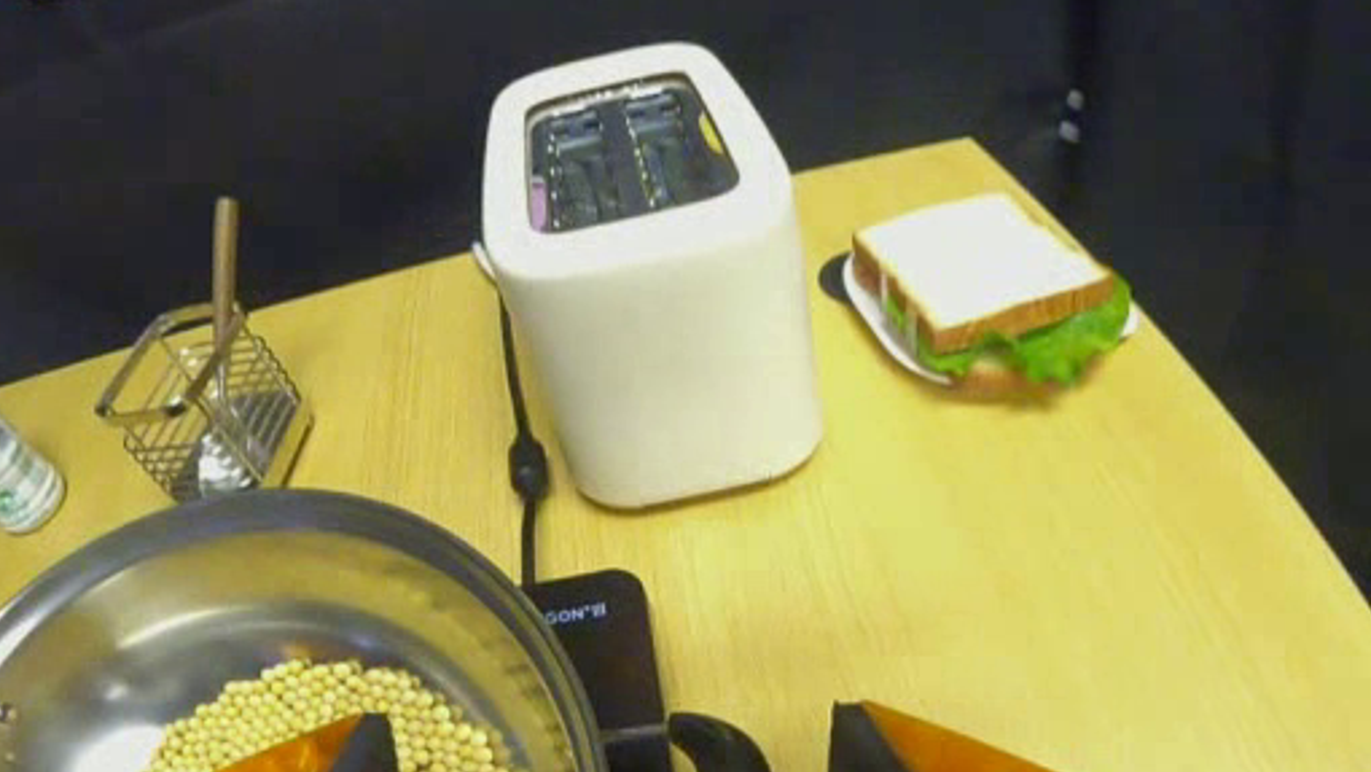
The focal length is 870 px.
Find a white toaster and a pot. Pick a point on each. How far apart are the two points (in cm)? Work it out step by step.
White toaster: at (651, 267), depth ≈ 31.6 cm
Pot: at (87, 644), depth ≈ 28.9 cm
Difference across the image ≈ 28.3 cm
Depth difference = 31.6 - 28.9 = 2.7 cm
Total distance = √(difference across the image² + depth difference²) = √(28.3² + 2.7²) = 28.4 cm
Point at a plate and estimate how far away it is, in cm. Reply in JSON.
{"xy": [875, 324], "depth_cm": 45.4}
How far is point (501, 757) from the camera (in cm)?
25.4
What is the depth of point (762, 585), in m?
0.360
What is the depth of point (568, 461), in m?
0.413
